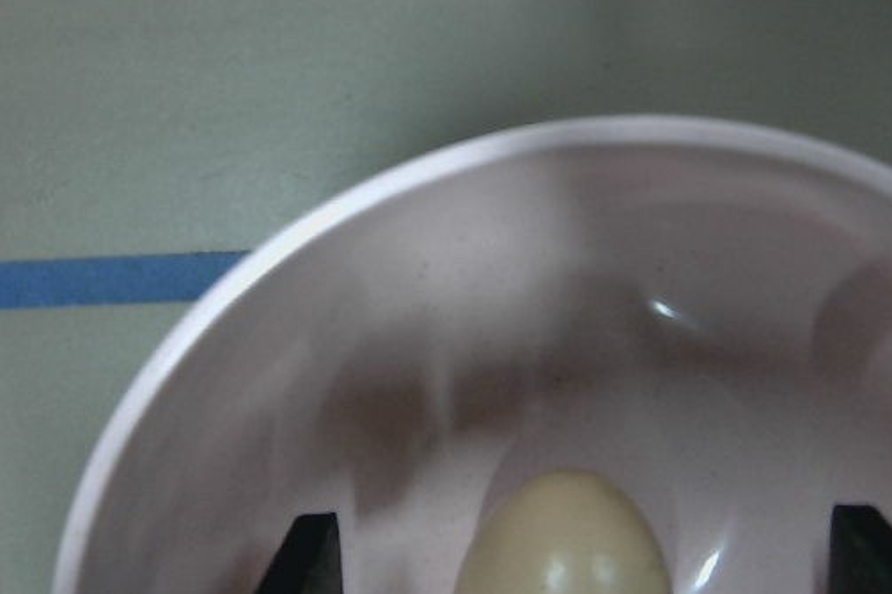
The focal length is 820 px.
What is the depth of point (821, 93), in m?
0.168
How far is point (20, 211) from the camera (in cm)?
16.6
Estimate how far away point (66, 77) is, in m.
0.162
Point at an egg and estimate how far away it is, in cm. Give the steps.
Pixel: (564, 573)
Edges: (461, 565), (665, 565)
Size in the image = 665 − 461 = 204 px
Real size ≈ 3.9 cm
Depth = focal length × real size ÷ size in the image = 820 × 3.9 ÷ 204 = 15.7 cm
